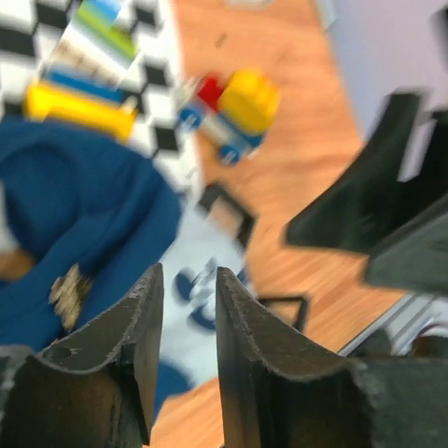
- the yellow block at (x=250, y=97) L/R: right
- depth at the yellow block at (x=250, y=97): 408 millimetres
